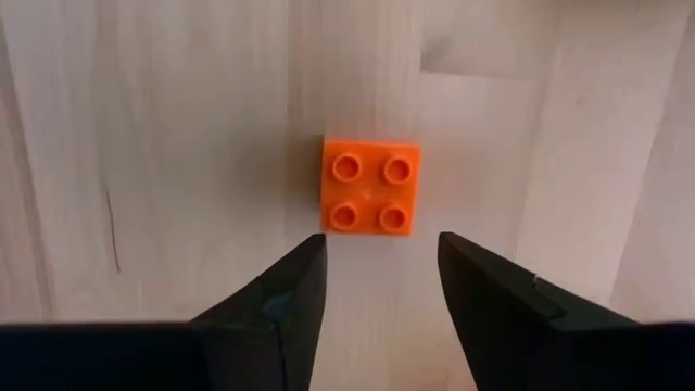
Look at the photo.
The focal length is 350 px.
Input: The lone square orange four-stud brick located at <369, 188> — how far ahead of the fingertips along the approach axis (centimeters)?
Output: Approx. 1.2 centimeters.
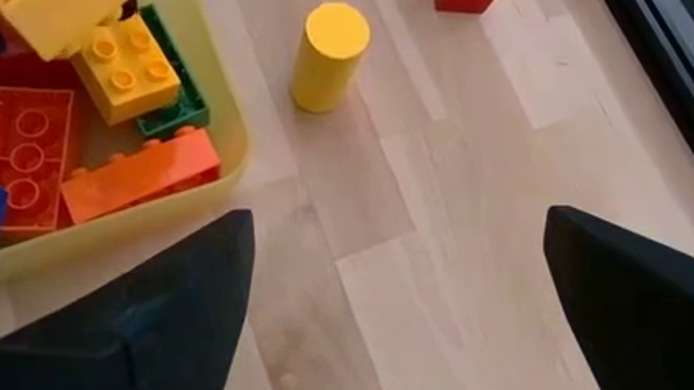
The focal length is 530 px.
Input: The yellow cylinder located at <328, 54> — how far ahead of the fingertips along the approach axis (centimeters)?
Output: Approx. 13.8 centimeters.
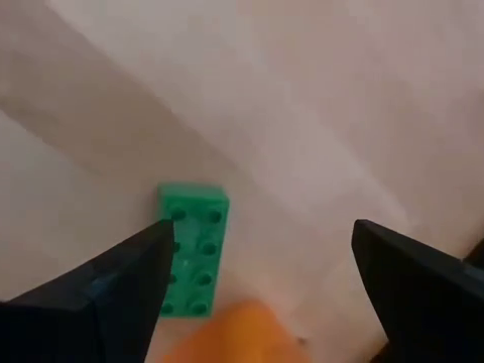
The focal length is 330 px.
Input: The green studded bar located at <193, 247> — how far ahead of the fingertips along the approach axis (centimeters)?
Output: Approx. 3.5 centimeters.
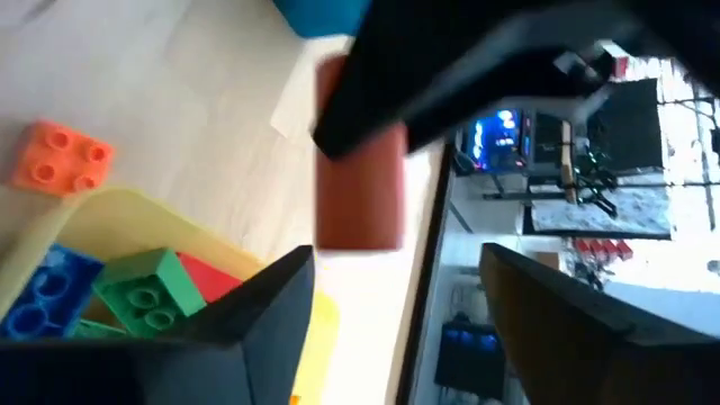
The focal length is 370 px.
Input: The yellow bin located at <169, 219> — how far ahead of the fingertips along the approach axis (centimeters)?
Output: Approx. 8.1 centimeters.
